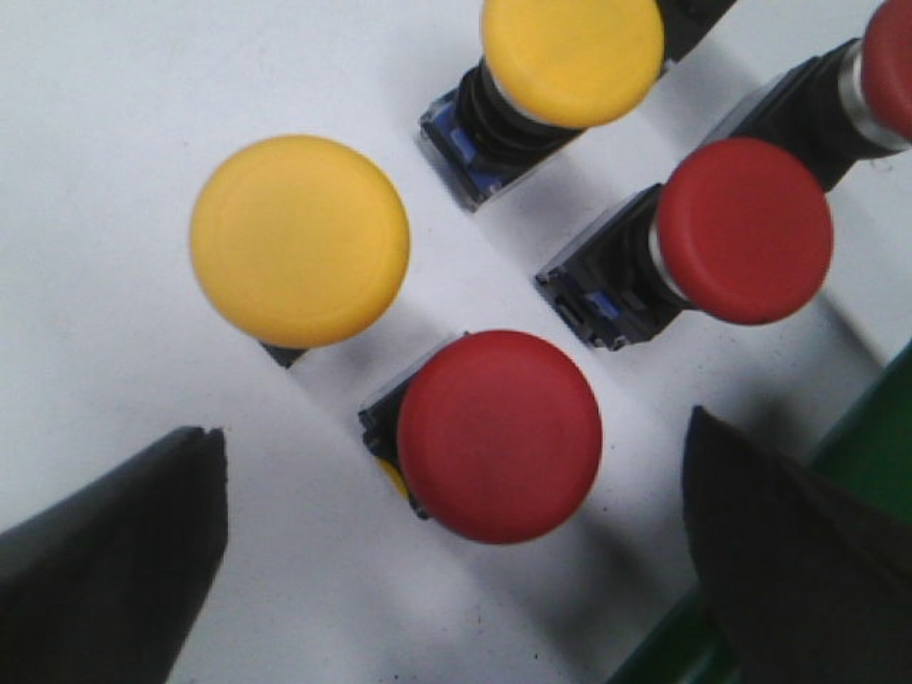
Check whether the yellow button at pixel (299,231) sits less than 100 mm away from the jaw tips.
[A] Yes
[B] No
Answer: [A] Yes
Vertical misalignment, gripper frame, to the red button at pixel (499,416): how much and which way?
Answer: 9 mm up.
Distance from the jaw tips to the red button at pixel (499,416) along the approach axis?
Answer: 16 mm.
